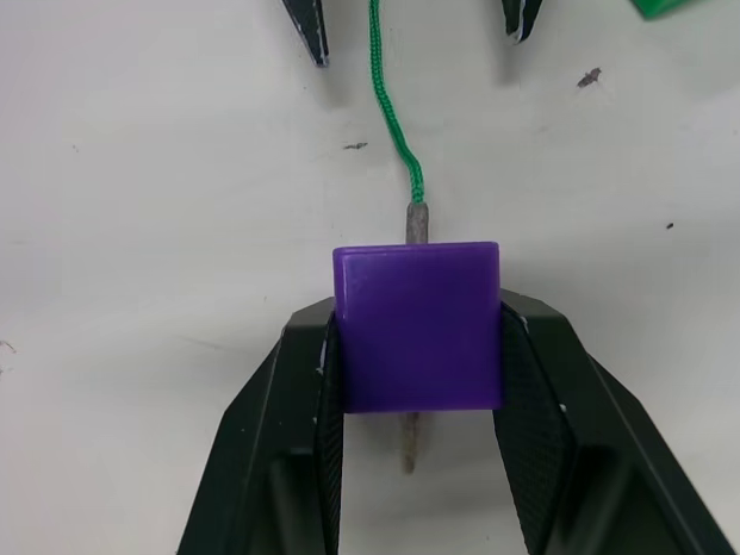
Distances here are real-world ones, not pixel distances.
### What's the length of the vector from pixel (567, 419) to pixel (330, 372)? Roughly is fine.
I get 3 cm.

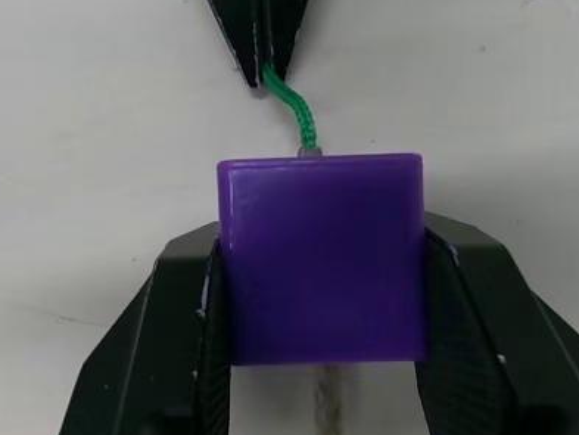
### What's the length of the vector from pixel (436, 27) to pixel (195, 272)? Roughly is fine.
I get 7 cm.

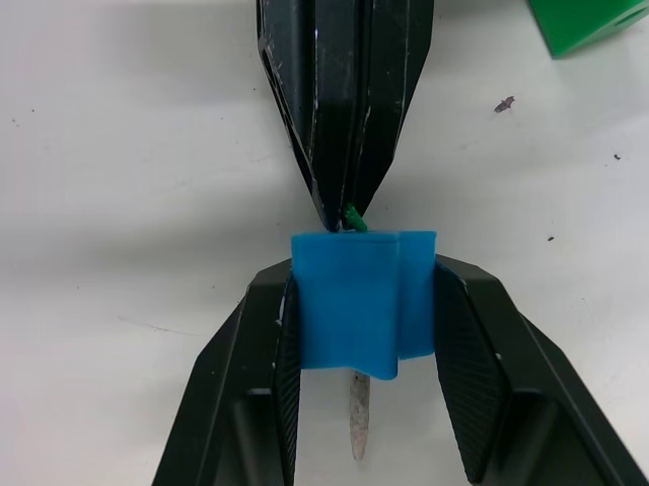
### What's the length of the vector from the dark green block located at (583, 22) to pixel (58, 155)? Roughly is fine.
I get 14 cm.

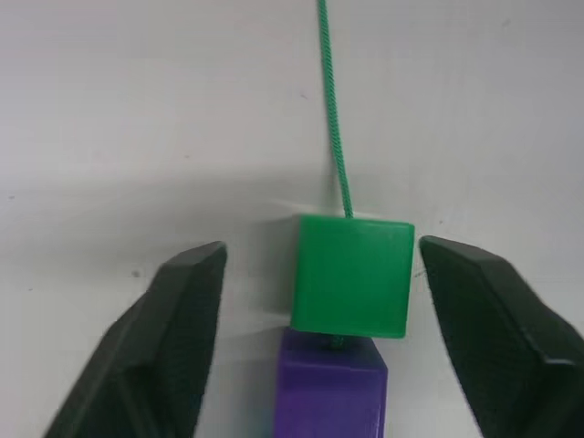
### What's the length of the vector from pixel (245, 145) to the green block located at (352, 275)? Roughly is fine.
I get 6 cm.

